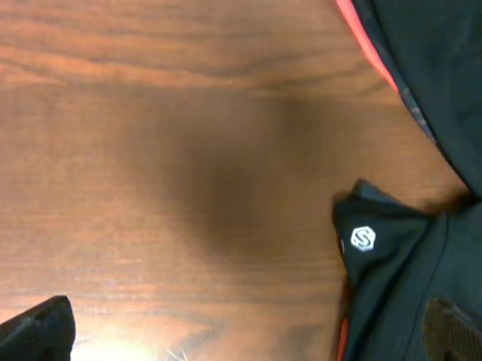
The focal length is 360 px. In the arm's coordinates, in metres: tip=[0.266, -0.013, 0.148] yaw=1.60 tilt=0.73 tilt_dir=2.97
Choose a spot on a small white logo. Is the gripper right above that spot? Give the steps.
Small white logo: pixel (364, 240)
Going straight down, the gripper lands at: (205, 308)
Error right in the image ≈ 0.116 m
Error up in the image ≈ 0.050 m
Image right, in the arm's axes = (cos(yaw), sin(yaw)) = (cos(1.60), sin(1.60)) = (-0.029, 1.000)
Image up, in the arm's axes = (-sin(yaw), cos(yaw)) = (-1.000, -0.029)
Move = error right * image right + error up * image up = 0.116 * (-0.029, 1.000) + 0.050 * (-1.000, -0.029) = (-0.053, 0.115) m
New position = tip + move = (0.266, -0.013) + (-0.053, 0.115) = (0.213, 0.102) m
Distance to move = sqrt((-0.053)^2 + 0.115^2) = 0.127 m
Lined up (within 0.02 m)? 0.127 >= 0.02, so no
